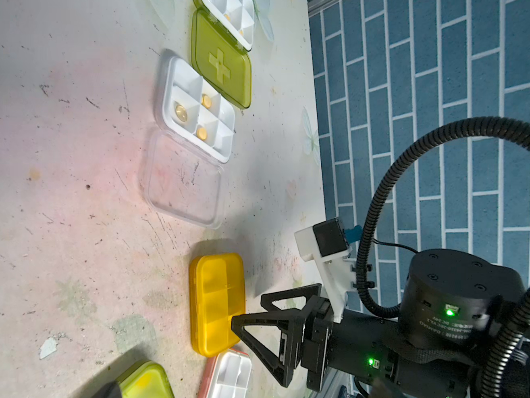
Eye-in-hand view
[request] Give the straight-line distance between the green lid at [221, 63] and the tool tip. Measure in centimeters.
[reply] 32
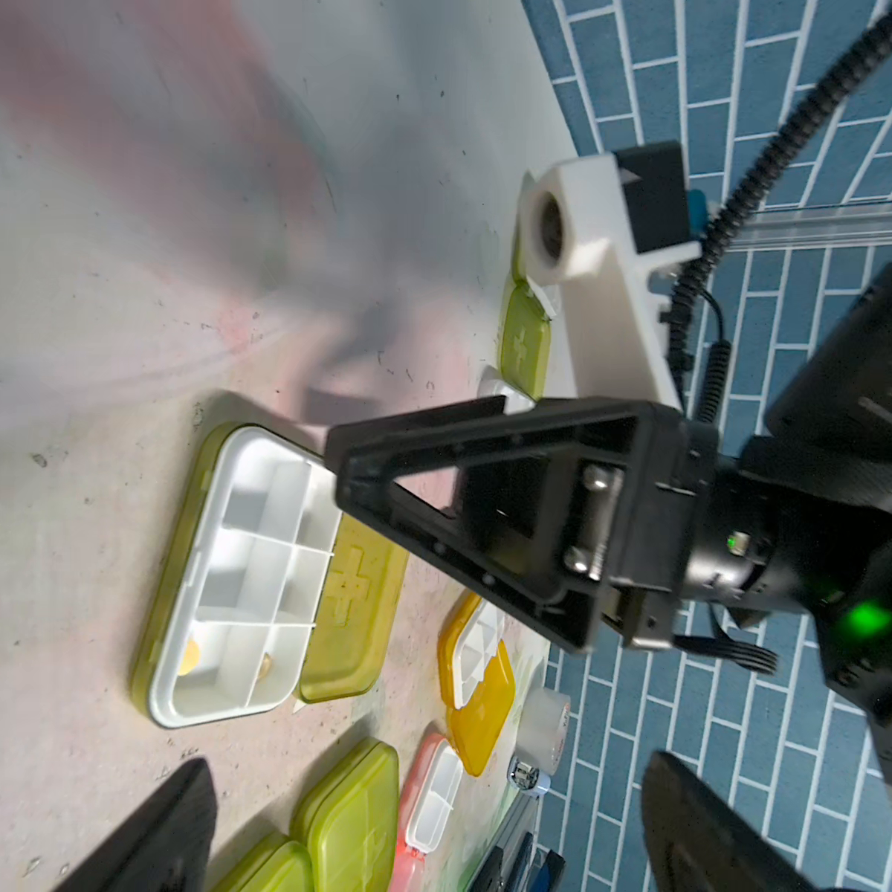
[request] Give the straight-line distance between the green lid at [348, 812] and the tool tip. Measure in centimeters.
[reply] 19
